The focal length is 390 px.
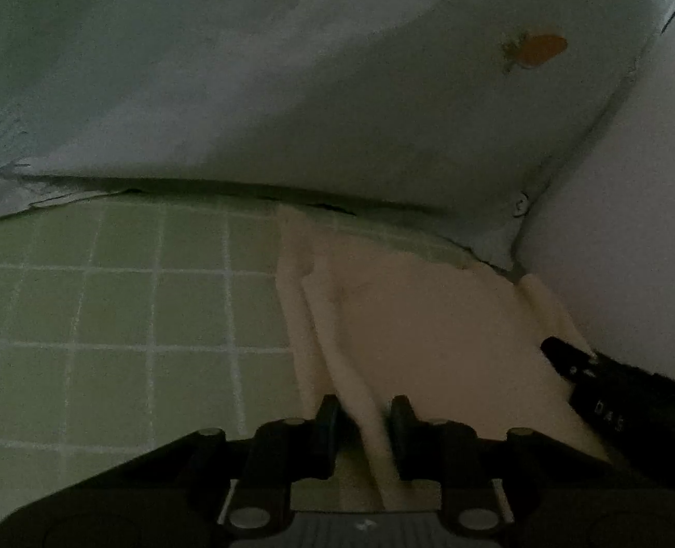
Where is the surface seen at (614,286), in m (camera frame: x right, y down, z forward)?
(0.214, 0.004, 0.244)

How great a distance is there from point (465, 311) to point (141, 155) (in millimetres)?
217

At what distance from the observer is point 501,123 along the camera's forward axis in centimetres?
26.2

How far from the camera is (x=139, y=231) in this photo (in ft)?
0.55

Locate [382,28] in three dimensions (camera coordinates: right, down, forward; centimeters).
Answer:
(2.4, -15.9, 21.0)

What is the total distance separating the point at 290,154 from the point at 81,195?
13.5 centimetres

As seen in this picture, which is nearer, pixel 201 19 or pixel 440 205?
pixel 201 19

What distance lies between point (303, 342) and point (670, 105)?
0.32 meters

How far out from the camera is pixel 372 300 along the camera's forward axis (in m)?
0.20

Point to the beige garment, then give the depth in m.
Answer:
[417,321], 0.193 m

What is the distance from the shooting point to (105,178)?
18.6 cm

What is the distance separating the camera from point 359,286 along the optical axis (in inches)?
7.87

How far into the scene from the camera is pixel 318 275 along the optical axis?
191mm

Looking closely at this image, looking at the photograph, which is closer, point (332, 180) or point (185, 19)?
point (185, 19)

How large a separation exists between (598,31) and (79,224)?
1.257ft

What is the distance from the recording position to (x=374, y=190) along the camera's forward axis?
10.79 inches

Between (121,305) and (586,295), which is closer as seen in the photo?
(121,305)

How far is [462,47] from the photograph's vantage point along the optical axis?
221 millimetres
